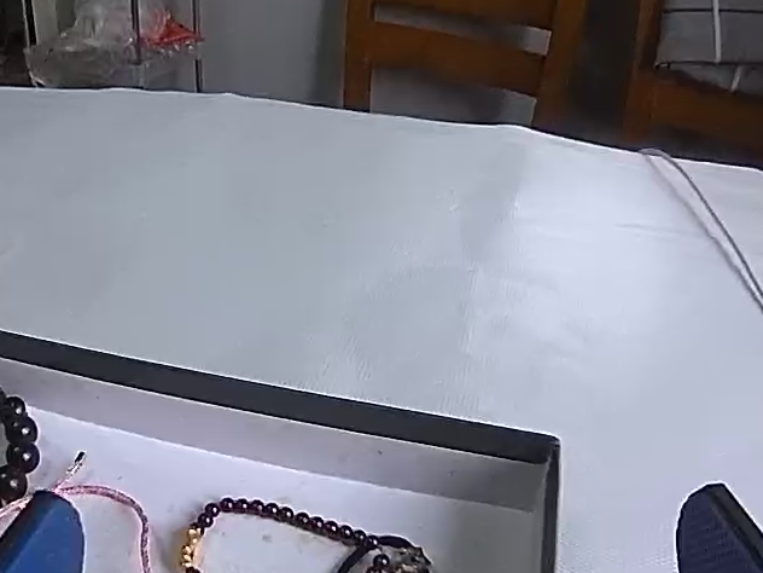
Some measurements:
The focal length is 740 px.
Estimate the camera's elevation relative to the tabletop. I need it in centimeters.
23.0 cm

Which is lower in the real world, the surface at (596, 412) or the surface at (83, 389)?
The surface at (596, 412)

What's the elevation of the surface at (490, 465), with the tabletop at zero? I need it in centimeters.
2.4 cm

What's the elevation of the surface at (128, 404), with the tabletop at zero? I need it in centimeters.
1.9 cm

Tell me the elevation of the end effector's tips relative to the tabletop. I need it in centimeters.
12.5 cm

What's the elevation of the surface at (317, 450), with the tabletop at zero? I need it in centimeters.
1.6 cm

